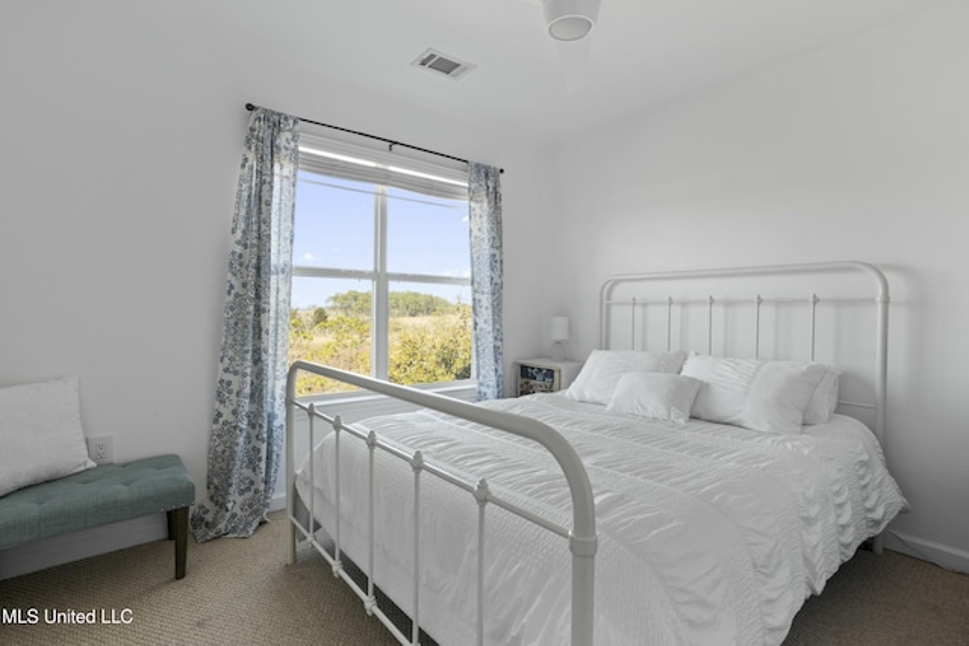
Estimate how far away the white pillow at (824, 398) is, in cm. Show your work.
Edge pixels: (834, 366), (811, 425)
Real size ≈ 29.7 cm
Size in pixels = √((834 - 811)² + (425 - 366)²) = 63 px
Focal length ≈ 490 px
Distance = focal length · real size / size in pixels = 490 · 29.7 / 63 = 231.0 cm
